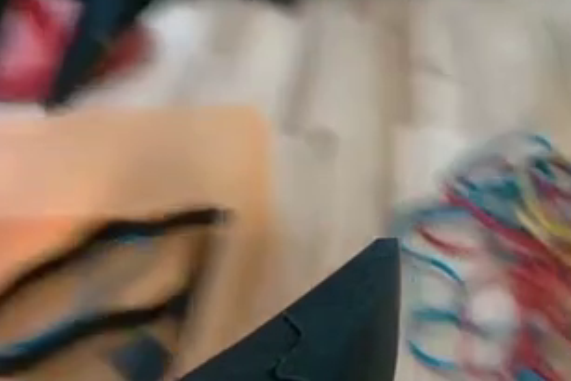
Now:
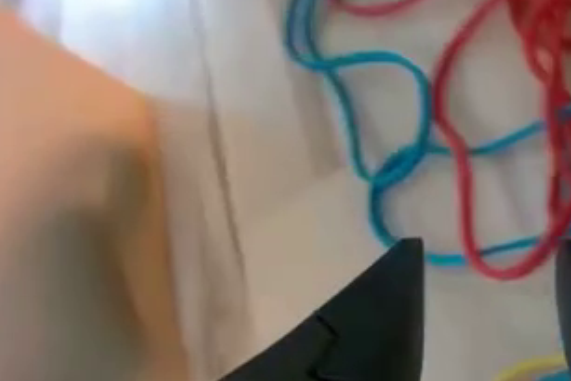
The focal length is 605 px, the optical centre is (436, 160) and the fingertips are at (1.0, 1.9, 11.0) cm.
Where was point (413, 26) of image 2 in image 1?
[461, 262]
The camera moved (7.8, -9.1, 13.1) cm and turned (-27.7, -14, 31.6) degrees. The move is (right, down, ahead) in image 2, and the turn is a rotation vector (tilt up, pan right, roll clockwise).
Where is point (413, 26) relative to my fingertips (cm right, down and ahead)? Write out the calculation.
Match in image 1: (461, 262)
Lens distortion: small
Without the rotation = (461, 262) rotated by (27.7, 14, -31.6) degrees = (583, -102)
Disparity in x = 583 − 413 = 170 px
Pixels from centre = 583 − 436 = 147 px
Depth = (focal length × move right − pixels from centre × move ahead) ÷ disparity = (605 × 7.8 − 147 × 13.1) ÷ 170 = (4719 − 1925.7) ÷ 170 = 2793.3 ÷ 170 = 16.4 cm
Right of the camera = (x − centre x) × depth ÷ focal length = (413 − 436) × 16.4 ÷ 605 = -0.6 cm
Down from the camera = (y − centre y) × depth ÷ focal length = (26 − 160) × 16.4 ÷ 605 = -3.6 cm
Offset = (right, down, depth) − fingertips = (-0.6, -3.6, 16.4) − (1.0, 1.9, 11.0) = (-1.6, -5.5, 5.4) cm
Between the fingers? no
